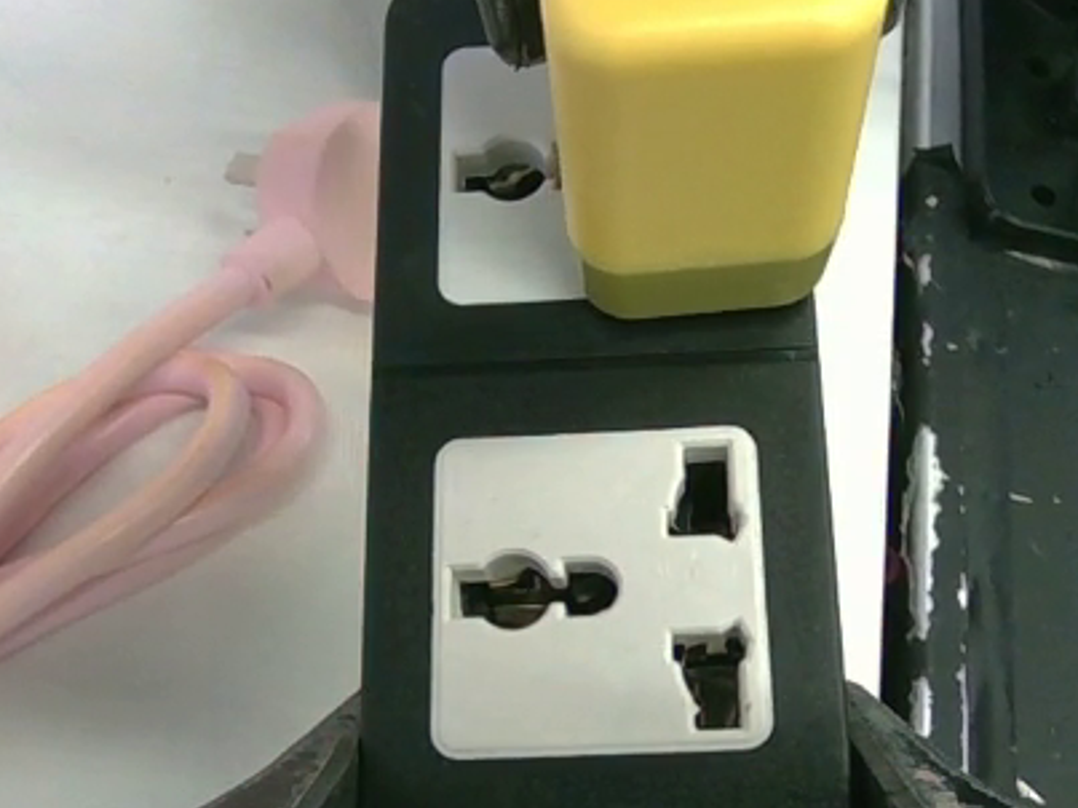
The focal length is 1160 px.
If the yellow plug were pushed sideways toward the image's nearest edge, would it go right or left? Answer: Right
If the camera turned toward the yellow plug and badly overshot, from which edge of the view would the yellow plug leave, left or right? Answer: Left
